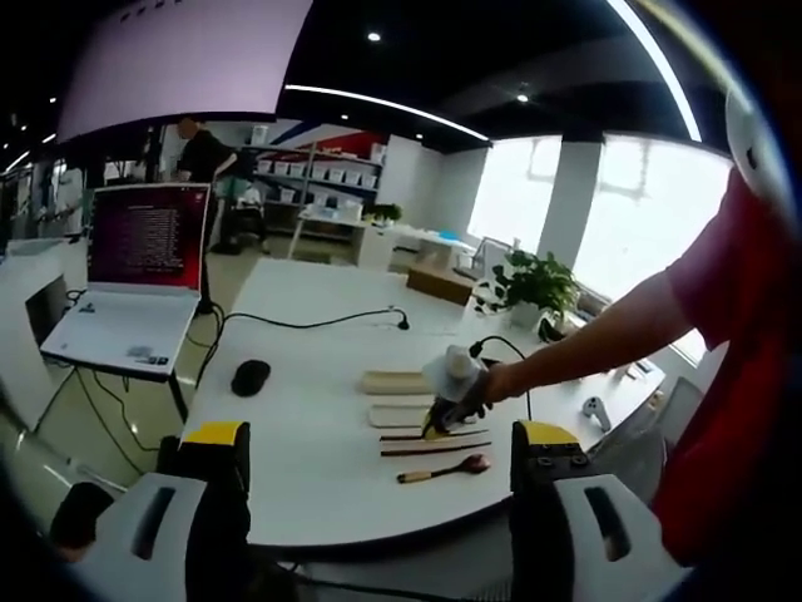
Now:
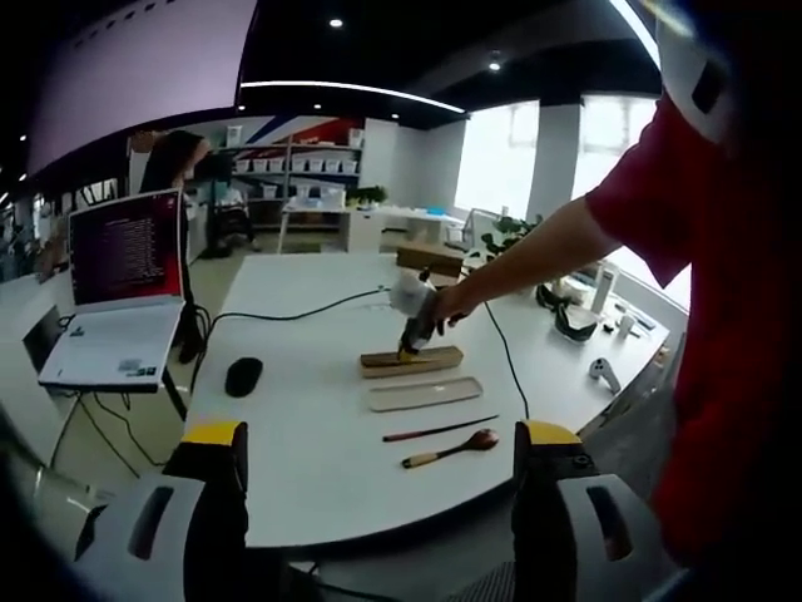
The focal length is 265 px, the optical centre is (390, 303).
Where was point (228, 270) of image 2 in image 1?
[239, 269]
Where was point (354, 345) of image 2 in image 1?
[359, 361]
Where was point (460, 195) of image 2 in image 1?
[474, 222]
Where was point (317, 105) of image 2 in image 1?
[344, 116]
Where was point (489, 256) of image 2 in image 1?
[498, 288]
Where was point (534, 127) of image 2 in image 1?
[554, 162]
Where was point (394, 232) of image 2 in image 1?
[404, 252]
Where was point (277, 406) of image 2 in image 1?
[281, 411]
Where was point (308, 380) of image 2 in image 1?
[314, 389]
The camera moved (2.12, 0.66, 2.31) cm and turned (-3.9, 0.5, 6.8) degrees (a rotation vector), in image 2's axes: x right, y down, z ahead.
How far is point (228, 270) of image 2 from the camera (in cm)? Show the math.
Same point in image 1: (239, 269)
Lens distortion: too large to triangulate
Depth ≈ 306.4 cm
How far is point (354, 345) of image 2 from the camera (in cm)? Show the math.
Same point in image 1: (359, 361)
Lens distortion: small
With the camera's turn undone = (359, 361) rotated by (3.9, -0.5, -6.8) degrees = (363, 346)
Shift in x = 363 - 354 = 9 px, too small to triangulate
Depth ≈ 62.0 cm
